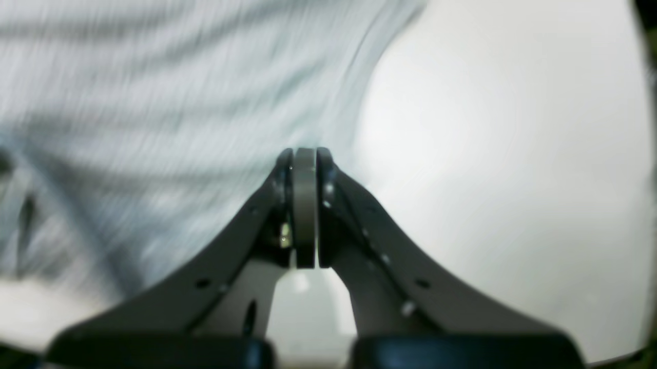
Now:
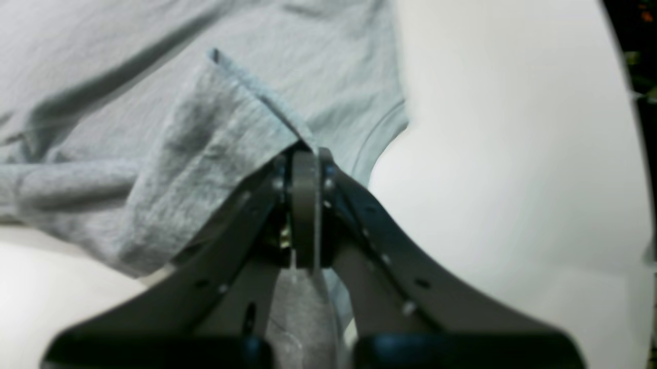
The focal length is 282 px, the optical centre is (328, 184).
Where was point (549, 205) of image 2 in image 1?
[577, 115]
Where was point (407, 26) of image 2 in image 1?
out of view
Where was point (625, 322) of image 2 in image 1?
[620, 239]
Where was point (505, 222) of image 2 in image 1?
[529, 129]
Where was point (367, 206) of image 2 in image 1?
on the gripper
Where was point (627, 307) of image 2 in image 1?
[625, 225]
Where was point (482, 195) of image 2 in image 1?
[510, 96]
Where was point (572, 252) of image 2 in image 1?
[588, 167]
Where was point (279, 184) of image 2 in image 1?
on the gripper
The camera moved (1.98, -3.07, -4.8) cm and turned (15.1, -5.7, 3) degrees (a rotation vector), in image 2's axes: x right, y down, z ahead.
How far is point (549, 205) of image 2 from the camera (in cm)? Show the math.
In image 1: (577, 115)
Lens distortion: small
Without the rotation = (577, 115) rotated by (-15.1, 5.7, -3) degrees = (619, 173)
Disparity in x = 619 - 549 = 70 px
Pixels from centre = 619 - 328 = 291 px
Depth = (focal length · move right - pixels from centre · move ahead) / disparity = (282 · 1.98 - 291 · (-4.8)) / 70 = (558.36 - (-1396.8)) / 70 = 1955.16 / 70 = 27.9 cm
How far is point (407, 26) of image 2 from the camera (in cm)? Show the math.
In image 1: out of view, so can't triangulate
Estimated depth ≈ 32.7 cm
